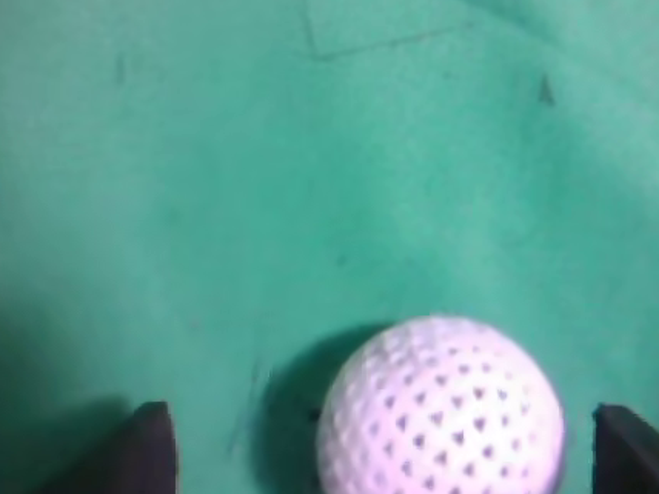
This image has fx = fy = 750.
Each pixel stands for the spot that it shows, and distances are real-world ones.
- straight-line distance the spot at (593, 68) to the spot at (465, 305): 5.3cm
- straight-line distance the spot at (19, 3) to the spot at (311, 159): 6.0cm
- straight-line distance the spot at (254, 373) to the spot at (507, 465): 5.5cm
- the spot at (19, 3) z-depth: 14.4cm
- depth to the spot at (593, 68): 14.6cm
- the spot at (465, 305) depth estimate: 14.5cm
